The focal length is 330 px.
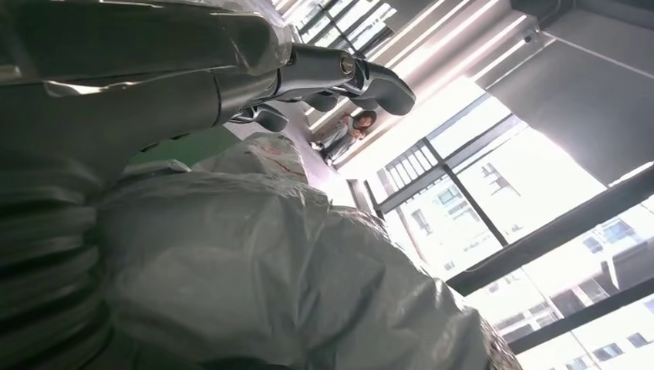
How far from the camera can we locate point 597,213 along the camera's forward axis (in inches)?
91.08

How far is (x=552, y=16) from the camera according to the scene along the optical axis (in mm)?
3652
